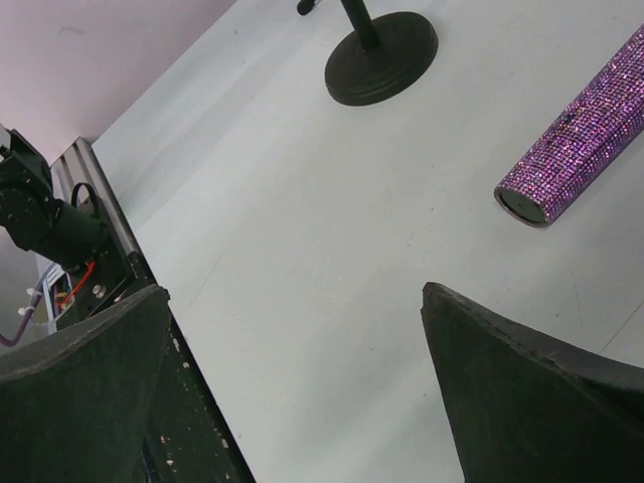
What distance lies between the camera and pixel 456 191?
0.309 metres

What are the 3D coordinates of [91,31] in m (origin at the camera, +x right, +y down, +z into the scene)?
(-0.353, -0.320, 0.637)

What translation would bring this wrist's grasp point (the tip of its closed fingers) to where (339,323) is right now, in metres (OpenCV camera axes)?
(0.021, 0.038, 0.149)

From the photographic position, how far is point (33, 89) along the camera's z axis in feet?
2.069

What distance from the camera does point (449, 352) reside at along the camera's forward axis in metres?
0.127

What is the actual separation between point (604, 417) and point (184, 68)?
69.3 centimetres

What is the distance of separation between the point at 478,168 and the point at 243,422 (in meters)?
0.240

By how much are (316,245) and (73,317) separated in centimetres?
28.2

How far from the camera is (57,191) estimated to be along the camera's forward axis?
631 millimetres

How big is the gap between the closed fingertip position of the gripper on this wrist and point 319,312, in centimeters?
16.5

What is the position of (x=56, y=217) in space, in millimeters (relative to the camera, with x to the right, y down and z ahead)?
(-272, -24, 425)

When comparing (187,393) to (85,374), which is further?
(187,393)

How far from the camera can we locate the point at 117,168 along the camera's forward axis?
582mm

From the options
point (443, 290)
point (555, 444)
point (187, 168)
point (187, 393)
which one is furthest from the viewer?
point (187, 168)

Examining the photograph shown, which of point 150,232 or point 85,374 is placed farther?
point 150,232

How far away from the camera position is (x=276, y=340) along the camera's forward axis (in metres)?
0.316

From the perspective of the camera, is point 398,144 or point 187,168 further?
point 187,168

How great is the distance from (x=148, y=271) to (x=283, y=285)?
0.177 m

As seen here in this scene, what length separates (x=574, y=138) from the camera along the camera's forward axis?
9.76 inches

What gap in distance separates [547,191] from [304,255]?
0.174 m

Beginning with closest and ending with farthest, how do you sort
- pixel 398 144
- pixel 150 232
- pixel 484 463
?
1. pixel 484 463
2. pixel 398 144
3. pixel 150 232

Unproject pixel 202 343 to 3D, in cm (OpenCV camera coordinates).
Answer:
(-9.7, 8.3, 34.7)

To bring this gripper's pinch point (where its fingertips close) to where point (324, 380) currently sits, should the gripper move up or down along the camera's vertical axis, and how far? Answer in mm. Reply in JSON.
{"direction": "down", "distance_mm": 73}

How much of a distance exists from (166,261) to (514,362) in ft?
1.268

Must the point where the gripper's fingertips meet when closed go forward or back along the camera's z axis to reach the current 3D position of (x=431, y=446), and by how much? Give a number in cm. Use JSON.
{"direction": "forward", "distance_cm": 8.5}

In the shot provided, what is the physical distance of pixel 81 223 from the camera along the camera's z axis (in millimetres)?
450

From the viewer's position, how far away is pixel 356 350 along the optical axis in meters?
0.282
